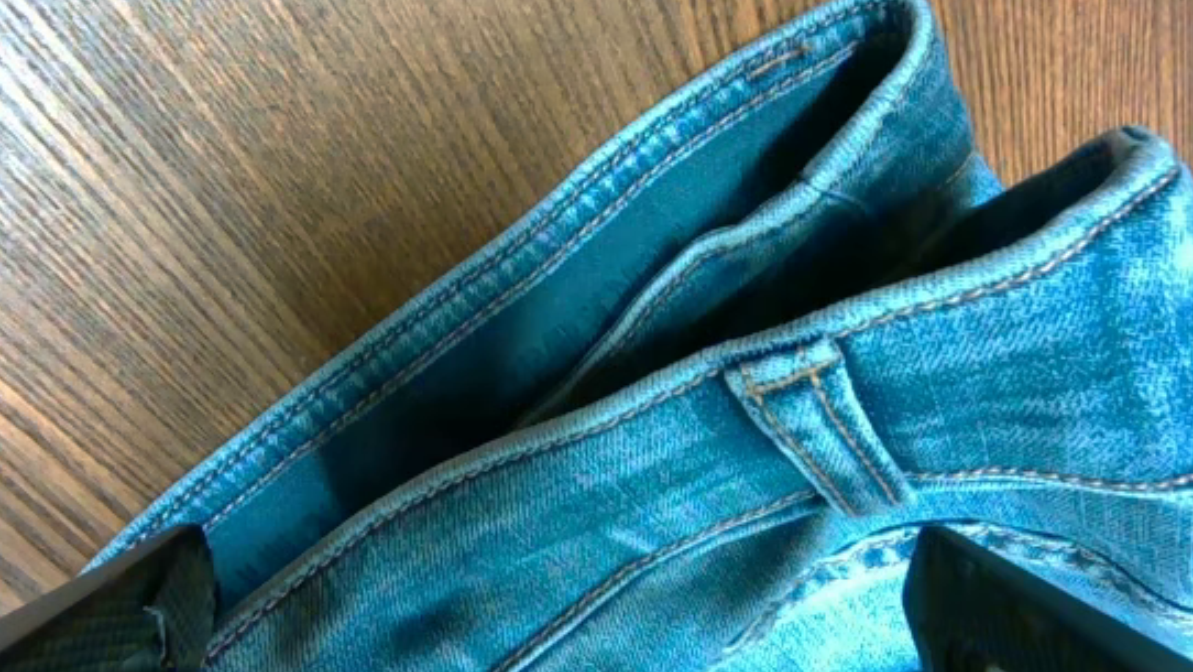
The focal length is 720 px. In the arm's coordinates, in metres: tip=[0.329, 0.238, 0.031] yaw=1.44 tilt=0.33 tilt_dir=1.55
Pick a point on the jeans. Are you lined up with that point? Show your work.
Jeans: pixel (797, 347)
Going straight down, the gripper lands at: (534, 500)
Error right in the picture ~ 0.033 m
Error up in the picture ~ 0.027 m
Picture right, in the arm's axes = (cos(yaw), sin(yaw)) = (cos(1.44), sin(1.44)) = (0.130, 0.991)
Picture up, in the arm's axes = (-sin(yaw), cos(yaw)) = (-0.991, 0.130)
Move = error right * picture right + error up * picture up = 0.033 * (0.130, 0.991) + 0.027 * (-0.991, 0.130) = (-0.022, 0.036) m
Goal = tip + move = (0.329, 0.238) + (-0.022, 0.036) = (0.307, 0.274) m
Distance to move = sqrt((-0.022)**2 + 0.036**2) = 0.042 m
Lined up (within 0.02 m)? 0.042 >= 0.02, so no
